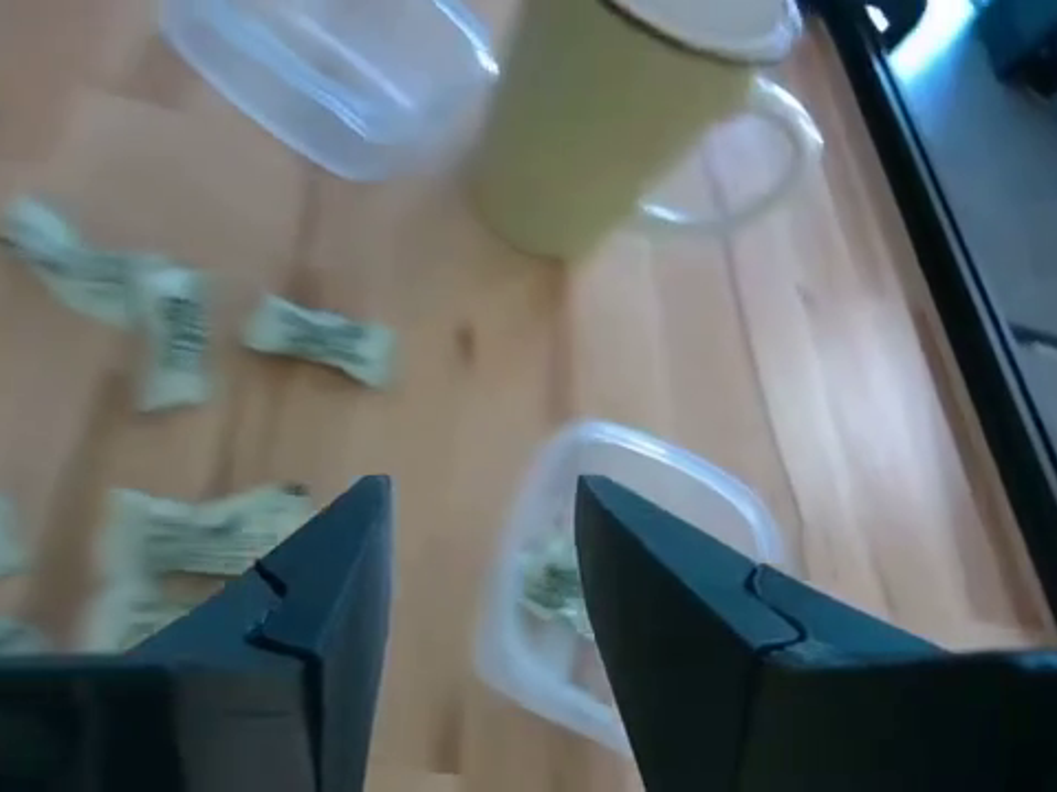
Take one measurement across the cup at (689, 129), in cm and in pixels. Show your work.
Actual size: about 12.3 cm
Edges: (485, 129), (815, 129)
Size in the image = 815 - 485 = 330 px
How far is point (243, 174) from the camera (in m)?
0.295
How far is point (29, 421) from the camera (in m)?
0.222
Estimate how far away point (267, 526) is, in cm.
22.1
